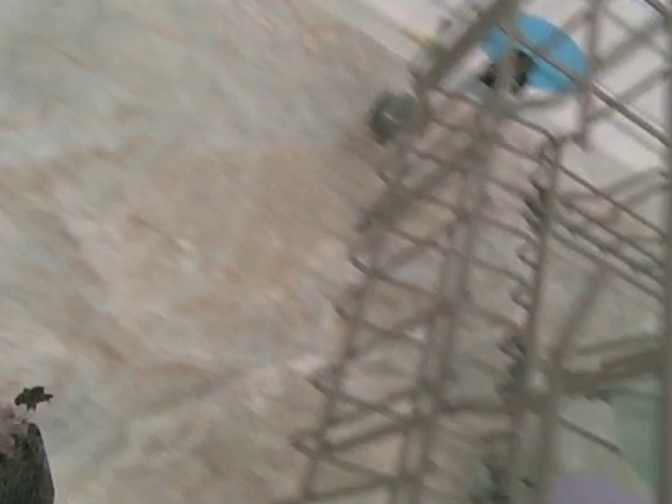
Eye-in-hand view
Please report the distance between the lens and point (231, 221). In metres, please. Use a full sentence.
Point (231, 221) lies at roughly 0.390 meters from the camera.
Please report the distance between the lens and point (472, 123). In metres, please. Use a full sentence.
Point (472, 123) lies at roughly 0.514 meters from the camera.
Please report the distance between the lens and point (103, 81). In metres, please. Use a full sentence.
Point (103, 81) lies at roughly 0.388 meters from the camera.
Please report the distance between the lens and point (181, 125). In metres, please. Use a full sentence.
Point (181, 125) lies at roughly 0.399 meters from the camera.
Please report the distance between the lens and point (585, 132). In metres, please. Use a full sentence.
Point (585, 132) lies at roughly 0.555 meters from the camera.
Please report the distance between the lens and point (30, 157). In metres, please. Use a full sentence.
Point (30, 157) lies at roughly 0.354 meters from the camera.
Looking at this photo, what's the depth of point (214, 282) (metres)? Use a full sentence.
Measured from the camera, point (214, 282) is 0.372 meters away.
